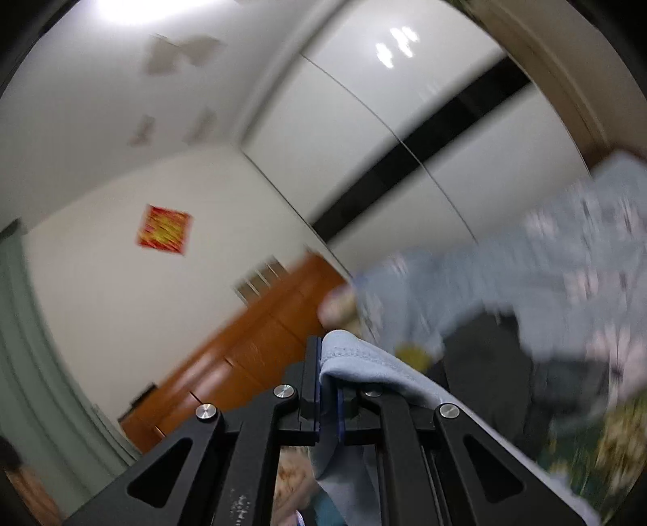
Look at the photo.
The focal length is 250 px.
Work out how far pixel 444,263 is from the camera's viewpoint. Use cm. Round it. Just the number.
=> 130
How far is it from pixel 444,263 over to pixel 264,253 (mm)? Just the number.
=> 1210
